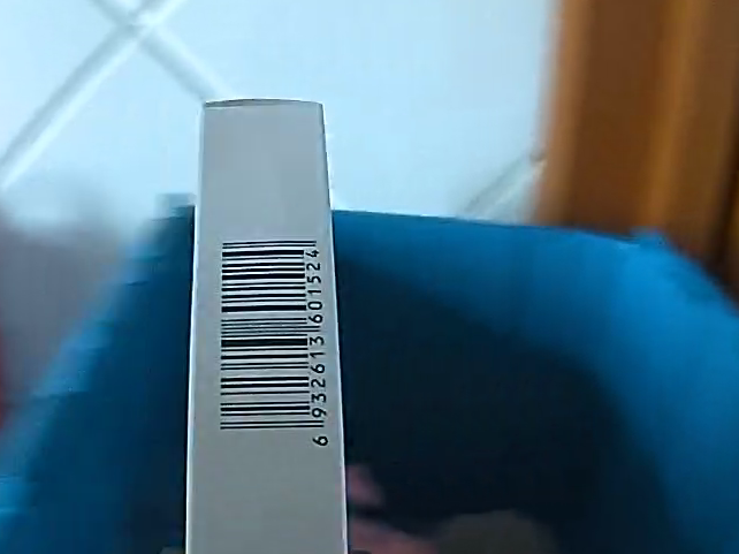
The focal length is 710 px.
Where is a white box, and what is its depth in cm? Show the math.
Pixel: (269, 338)
Opposite edges: (185, 525), (345, 523)
Span in pixels = sqrt((345 - 185)^2 + (525 - 523)^2) = 160 px
True span ≈ 2.3 cm
Distance = focal length * true span / span in pixels = 710 * 2.3 / 160 = 10.2 cm
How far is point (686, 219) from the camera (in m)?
0.658
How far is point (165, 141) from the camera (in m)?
0.703
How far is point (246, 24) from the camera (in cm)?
64.9
